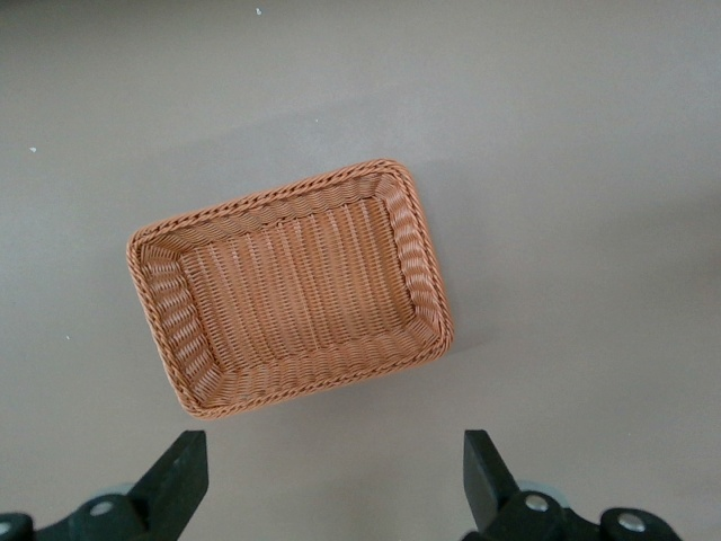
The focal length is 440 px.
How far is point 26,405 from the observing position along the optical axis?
0.583 metres

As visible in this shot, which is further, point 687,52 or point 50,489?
point 50,489

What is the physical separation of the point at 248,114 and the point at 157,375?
0.361 meters

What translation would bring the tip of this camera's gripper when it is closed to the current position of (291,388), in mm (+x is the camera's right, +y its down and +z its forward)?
(-77, 73, 360)

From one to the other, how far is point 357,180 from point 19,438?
0.574m

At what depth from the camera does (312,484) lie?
60.1cm

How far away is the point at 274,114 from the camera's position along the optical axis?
1.763 ft

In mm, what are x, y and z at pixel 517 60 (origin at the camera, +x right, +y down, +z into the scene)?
(188, -263, 531)

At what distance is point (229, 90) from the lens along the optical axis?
1.748ft

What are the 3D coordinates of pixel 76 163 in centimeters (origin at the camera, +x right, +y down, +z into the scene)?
(-36.1, -14.0, 54.3)

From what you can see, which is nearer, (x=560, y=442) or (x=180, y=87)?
(x=180, y=87)

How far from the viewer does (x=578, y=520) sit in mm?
106

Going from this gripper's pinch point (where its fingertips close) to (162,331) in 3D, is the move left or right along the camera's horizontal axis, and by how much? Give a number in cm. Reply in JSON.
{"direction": "left", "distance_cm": 22.7}

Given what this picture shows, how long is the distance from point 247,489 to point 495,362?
15.07 inches

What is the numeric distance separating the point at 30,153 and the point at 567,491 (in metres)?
0.838

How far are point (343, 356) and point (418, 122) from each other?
307mm

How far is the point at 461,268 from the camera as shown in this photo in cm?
56.5

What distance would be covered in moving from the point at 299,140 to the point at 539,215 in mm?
318

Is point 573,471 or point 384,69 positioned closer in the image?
point 384,69

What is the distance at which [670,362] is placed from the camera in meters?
0.583

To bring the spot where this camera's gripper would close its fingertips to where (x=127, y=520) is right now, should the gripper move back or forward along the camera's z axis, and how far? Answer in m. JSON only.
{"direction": "back", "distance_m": 0.066}

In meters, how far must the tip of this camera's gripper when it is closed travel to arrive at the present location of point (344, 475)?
0.485

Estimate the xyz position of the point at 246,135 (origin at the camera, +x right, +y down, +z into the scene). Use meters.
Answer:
(-0.146, -0.173, 0.541)

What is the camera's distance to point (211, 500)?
23.75 inches

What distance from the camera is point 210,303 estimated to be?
56.2 centimetres
